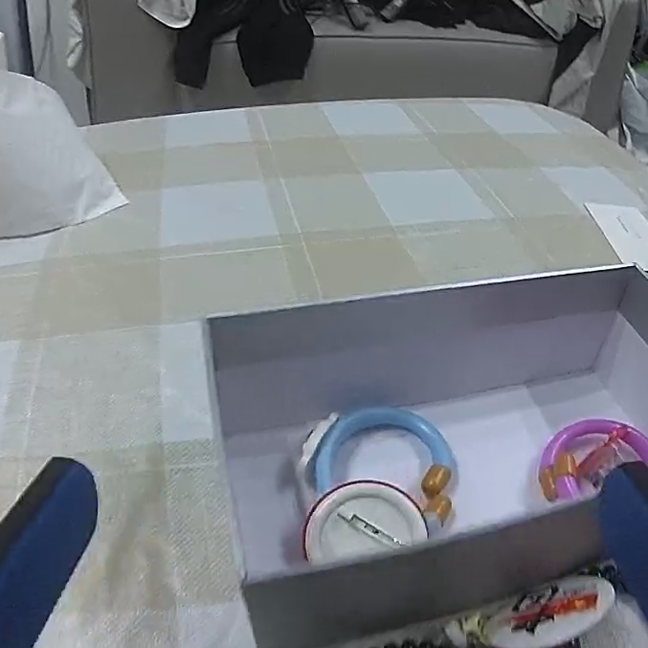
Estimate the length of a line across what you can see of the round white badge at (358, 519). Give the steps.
Actual size ≈ 4.0 cm
Edge pixels: (303, 529), (419, 508)
Size in pixels = √((419 − 303)² + (529 − 508)²) = 118 px
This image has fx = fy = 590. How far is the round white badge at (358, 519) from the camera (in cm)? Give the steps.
Distance from the camera = focal length × actual size / size in pixels = 590 × 4.0 / 118 = 20.0 cm
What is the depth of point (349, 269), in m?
0.326
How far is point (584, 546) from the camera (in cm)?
16.7
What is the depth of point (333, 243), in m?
0.347
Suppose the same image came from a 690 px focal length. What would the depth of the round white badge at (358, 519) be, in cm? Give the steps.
Distance from the camera = focal length × actual size / size in pixels = 690 × 4.0 / 118 = 23.4 cm
